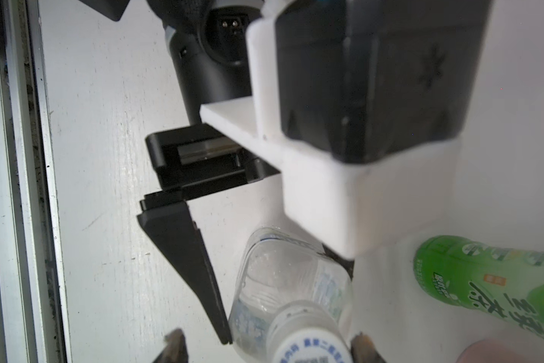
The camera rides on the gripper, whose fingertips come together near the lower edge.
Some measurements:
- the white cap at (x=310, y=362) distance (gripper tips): 18 mm
